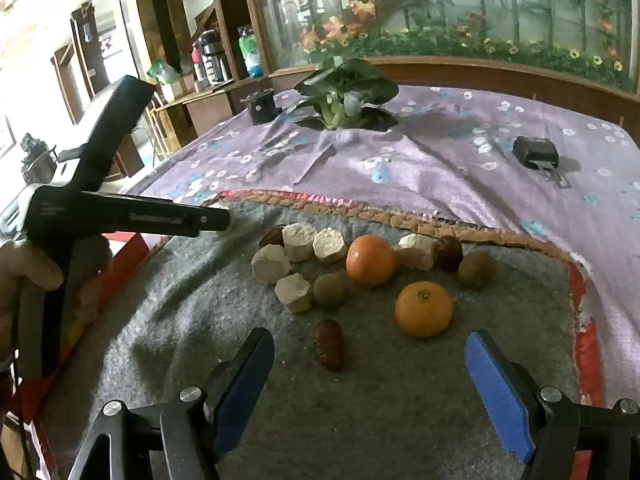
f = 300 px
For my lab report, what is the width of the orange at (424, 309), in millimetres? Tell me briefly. The orange at (424, 309) has a width of 34 millimetres.
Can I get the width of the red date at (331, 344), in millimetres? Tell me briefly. The span of the red date at (331, 344) from edge to edge is 17 millimetres.
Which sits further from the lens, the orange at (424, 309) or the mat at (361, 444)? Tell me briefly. For the mat at (361, 444) versus the orange at (424, 309), the deeper object is the orange.
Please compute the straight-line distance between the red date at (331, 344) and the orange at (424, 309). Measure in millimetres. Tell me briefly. As the crow flies, the red date at (331, 344) to the orange at (424, 309) is 56 millimetres.
